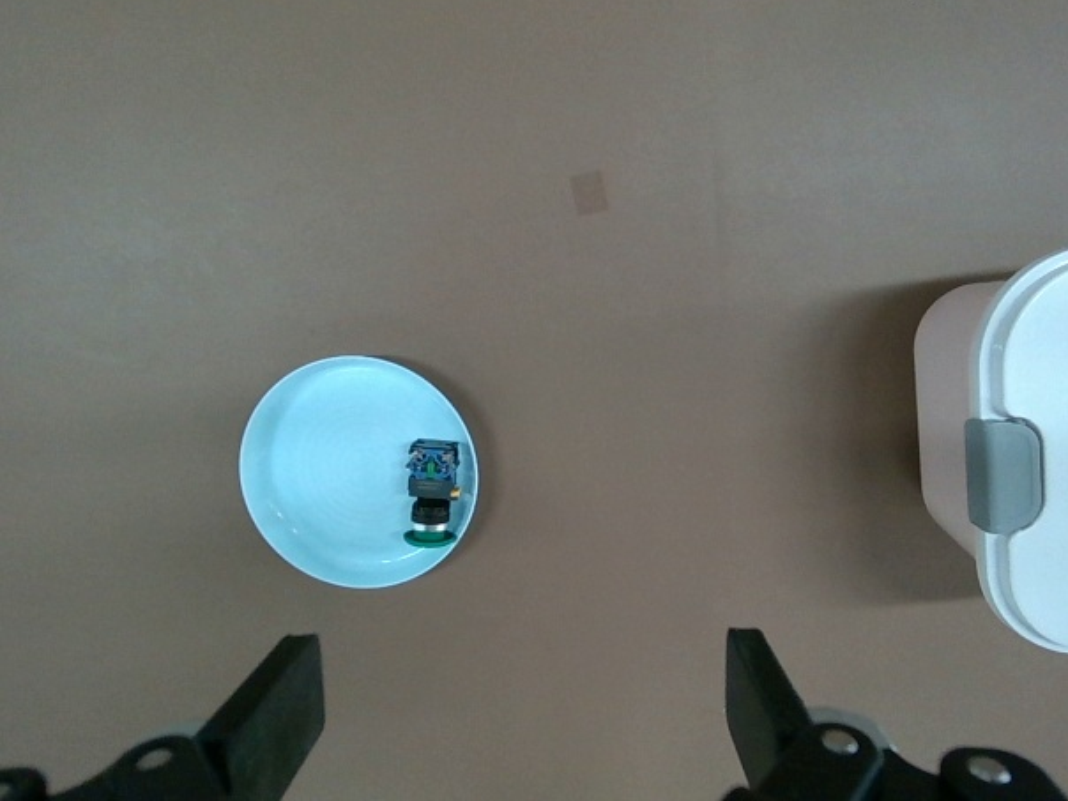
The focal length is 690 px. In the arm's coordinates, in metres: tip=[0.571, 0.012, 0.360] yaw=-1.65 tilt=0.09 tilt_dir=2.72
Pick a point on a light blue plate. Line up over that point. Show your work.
Light blue plate: at (328, 437)
Where the gripper would land: (572, 382)
Gap right in the picture ≈ -0.193 m
Gap up in the picture ≈ -0.041 m
Picture right, in the arm's axes = (cos(yaw), sin(yaw)) = (cos(-1.65), sin(-1.65)) = (-0.079, -0.997)
Picture up, in the arm's axes = (-sin(yaw), cos(yaw)) = (0.997, -0.079)
Move = gap right × picture right + gap up × picture up = -0.193 × (-0.079, -0.997) + (-0.041) × (0.997, -0.079) = (-0.026, 0.196) m
Target = tip + move = (0.571, 0.012) + (-0.026, 0.196) = (0.545, 0.208) m
Distance to move = √((-0.026)² + 0.196²) = 0.198 m
Already lined up (within 0.02 m)? 0.198 ≥ 0.02, so no
